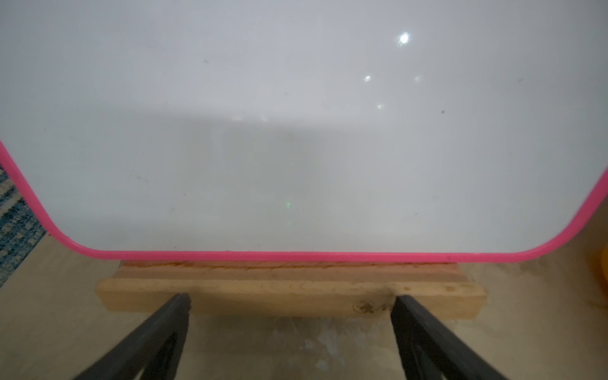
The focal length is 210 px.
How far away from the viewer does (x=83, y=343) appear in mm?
142

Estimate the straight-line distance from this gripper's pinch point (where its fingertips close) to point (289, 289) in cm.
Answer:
0.9

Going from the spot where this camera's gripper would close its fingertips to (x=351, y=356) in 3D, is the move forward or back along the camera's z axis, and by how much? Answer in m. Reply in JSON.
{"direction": "forward", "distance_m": 0.038}

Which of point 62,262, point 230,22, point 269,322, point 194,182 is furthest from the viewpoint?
point 62,262

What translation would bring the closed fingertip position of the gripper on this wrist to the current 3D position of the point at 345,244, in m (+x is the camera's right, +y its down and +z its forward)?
(0.026, -0.021, 0.017)

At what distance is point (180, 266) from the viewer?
4.66 inches

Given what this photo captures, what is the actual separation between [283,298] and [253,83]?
0.297 feet

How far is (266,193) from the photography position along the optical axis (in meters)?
0.10

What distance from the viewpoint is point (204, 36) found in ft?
0.23

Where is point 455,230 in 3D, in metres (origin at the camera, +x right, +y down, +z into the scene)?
(0.079, 0.021, 0.105)

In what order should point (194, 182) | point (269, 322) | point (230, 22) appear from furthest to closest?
point (269, 322) > point (194, 182) > point (230, 22)

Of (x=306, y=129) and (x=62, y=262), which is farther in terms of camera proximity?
(x=62, y=262)

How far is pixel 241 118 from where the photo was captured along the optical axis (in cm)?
8.1

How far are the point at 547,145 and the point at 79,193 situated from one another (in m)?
0.20

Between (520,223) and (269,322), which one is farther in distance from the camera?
(269,322)

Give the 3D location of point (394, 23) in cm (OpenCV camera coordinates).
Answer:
(3.1, -4.8, 6.6)

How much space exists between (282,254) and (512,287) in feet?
0.55

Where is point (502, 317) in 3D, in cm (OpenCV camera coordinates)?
(13.7, 8.2, 14.1)

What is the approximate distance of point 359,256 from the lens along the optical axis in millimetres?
114

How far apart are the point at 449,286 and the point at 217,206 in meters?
0.12

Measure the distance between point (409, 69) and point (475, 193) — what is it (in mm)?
61

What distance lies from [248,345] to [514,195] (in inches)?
6.45

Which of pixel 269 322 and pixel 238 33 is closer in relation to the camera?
pixel 238 33

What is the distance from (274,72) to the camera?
0.240ft

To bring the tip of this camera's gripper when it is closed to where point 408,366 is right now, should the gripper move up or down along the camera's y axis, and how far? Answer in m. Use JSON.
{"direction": "down", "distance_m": 0.018}

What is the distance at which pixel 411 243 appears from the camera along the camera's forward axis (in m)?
0.11

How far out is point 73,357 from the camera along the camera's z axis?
138 mm
